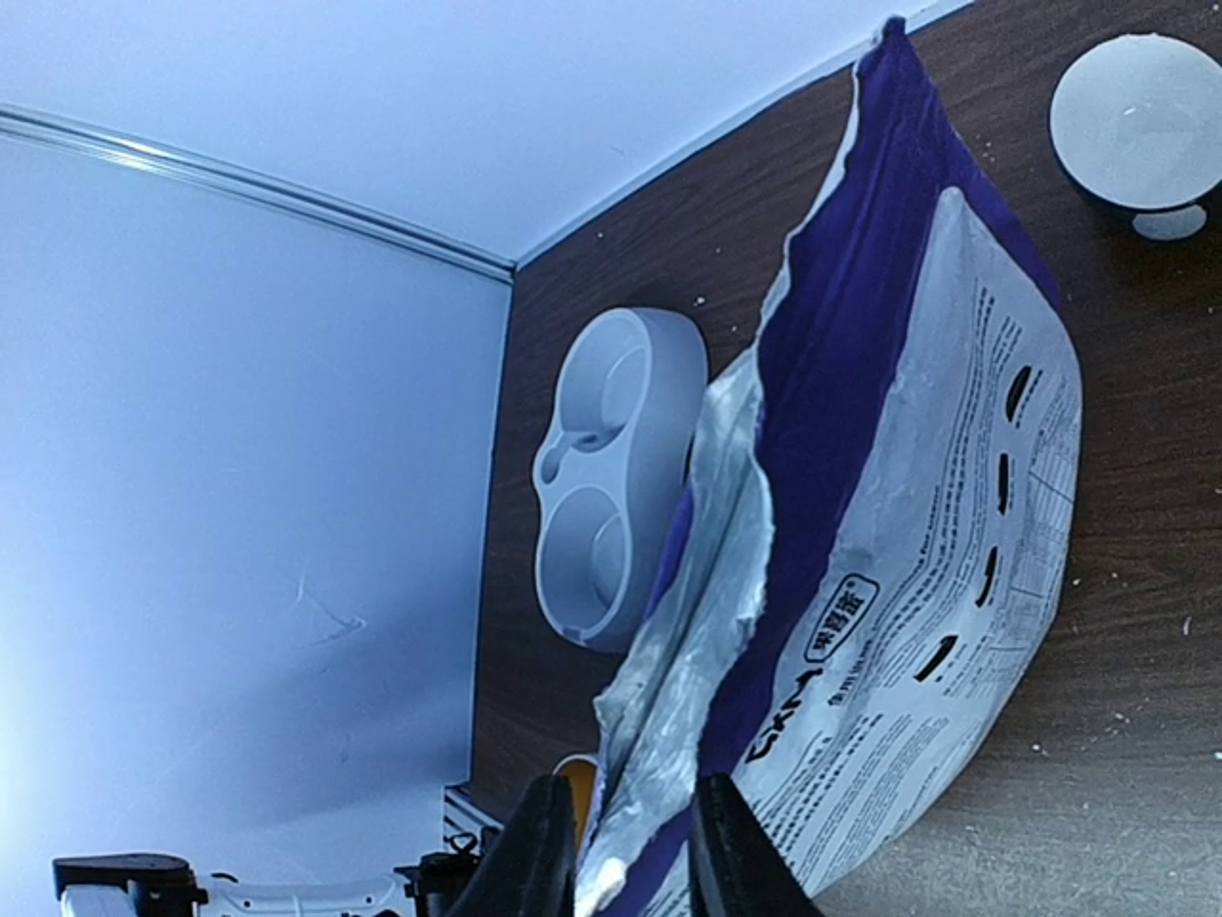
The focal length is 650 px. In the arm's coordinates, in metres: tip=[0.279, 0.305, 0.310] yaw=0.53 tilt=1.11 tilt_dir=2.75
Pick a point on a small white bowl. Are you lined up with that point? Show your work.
Small white bowl: pixel (1140, 115)
Spot straight below the gripper: (644, 799)
Offset right in the image: about 0.139 m
Offset up in the image: about 0.279 m
Image right, in the arm's axes = (cos(yaw), sin(yaw)) = (cos(0.53), sin(0.53)) = (0.863, 0.506)
Image up, in the arm's axes = (-sin(yaw), cos(yaw)) = (-0.506, 0.863)
Move = offset right * image right + offset up * image up = 0.139 * (0.863, 0.506) + 0.279 * (-0.506, 0.863) = (-0.021, 0.311) m
Goal = tip + move = (0.279, 0.305) + (-0.021, 0.311) = (0.258, 0.616) m
Distance to move = sqrt((-0.021)^2 + 0.311^2) = 0.312 m
Lined up (within 0.02 m)? 0.312 >= 0.02, so no
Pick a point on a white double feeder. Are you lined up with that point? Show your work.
White double feeder: pixel (611, 480)
Spot straight below the gripper: (644, 799)
Offset right in the image: about -0.307 m
Offset up in the image: about 0.190 m
Image right, in the arm's axes = (cos(yaw), sin(yaw)) = (cos(0.53), sin(0.53)) = (0.863, 0.506)
Image up, in the arm's axes = (-sin(yaw), cos(yaw)) = (-0.506, 0.863)
Move = offset right * image right + offset up * image up = -0.307 * (0.863, 0.506) + 0.190 * (-0.506, 0.863) = (-0.361, 0.009) m
Goal = tip + move = (0.279, 0.305) + (-0.361, 0.009) = (-0.082, 0.314) m
Distance to move = sqrt((-0.361)^2 + 0.009^2) = 0.361 m
Lined up (within 0.02 m)? 0.361 >= 0.02, so no
